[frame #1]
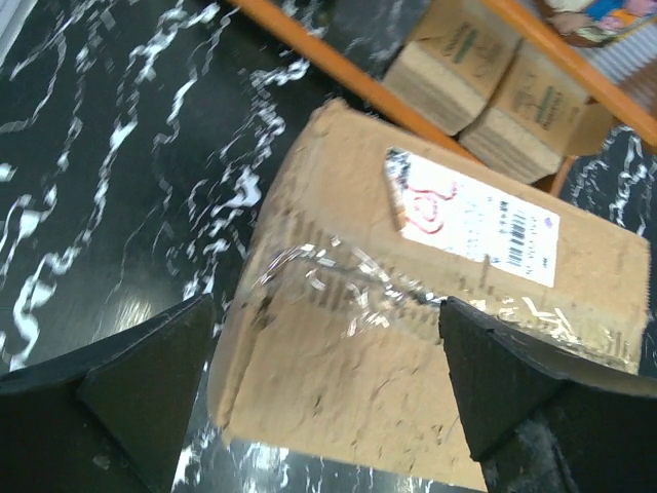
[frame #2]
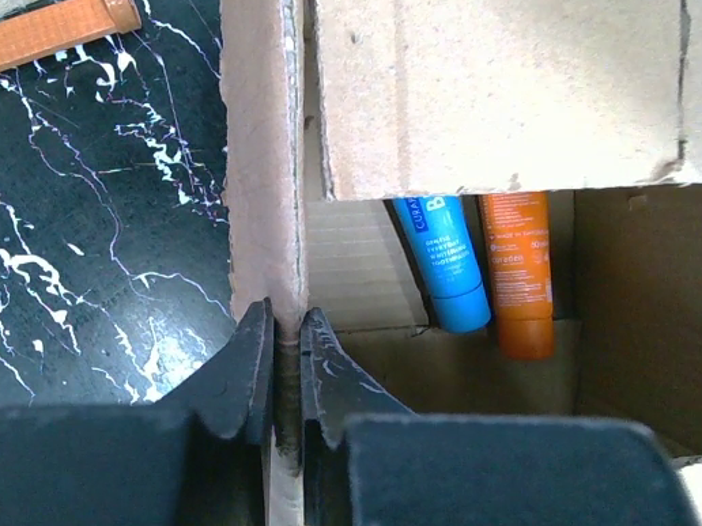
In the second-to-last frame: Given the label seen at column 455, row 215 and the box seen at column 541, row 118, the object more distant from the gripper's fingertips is the box.
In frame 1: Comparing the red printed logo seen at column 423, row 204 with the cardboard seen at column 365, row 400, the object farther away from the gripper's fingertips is the red printed logo.
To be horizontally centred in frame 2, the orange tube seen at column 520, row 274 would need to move left.
